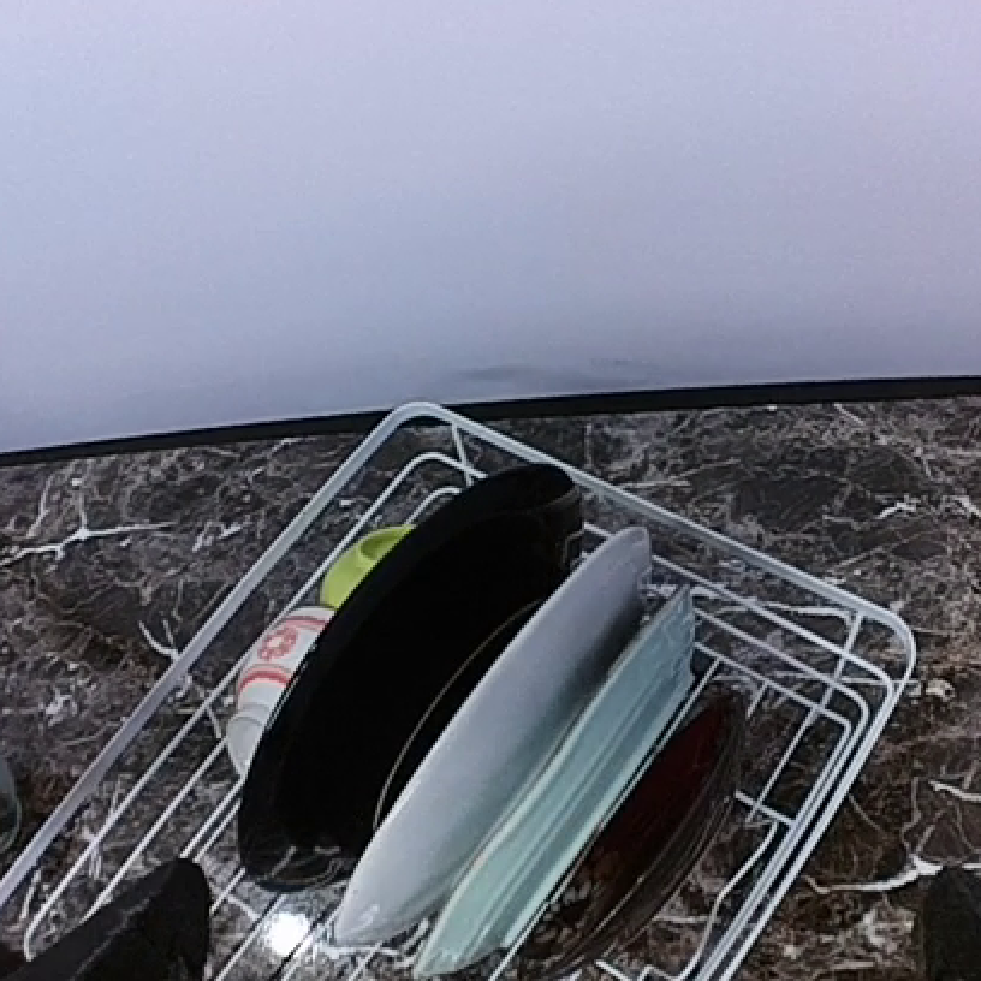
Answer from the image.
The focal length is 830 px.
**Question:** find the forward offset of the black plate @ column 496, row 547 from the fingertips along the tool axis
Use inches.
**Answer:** 7.9 in

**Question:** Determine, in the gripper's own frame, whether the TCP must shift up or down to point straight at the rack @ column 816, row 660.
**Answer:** Down

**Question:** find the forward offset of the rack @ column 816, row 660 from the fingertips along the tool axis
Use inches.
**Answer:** 12.1 in

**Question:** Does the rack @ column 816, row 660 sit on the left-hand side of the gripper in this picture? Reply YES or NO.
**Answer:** NO

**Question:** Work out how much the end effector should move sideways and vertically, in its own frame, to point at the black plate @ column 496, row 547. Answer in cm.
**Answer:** Left 2.5 cm, then down 5.4 cm

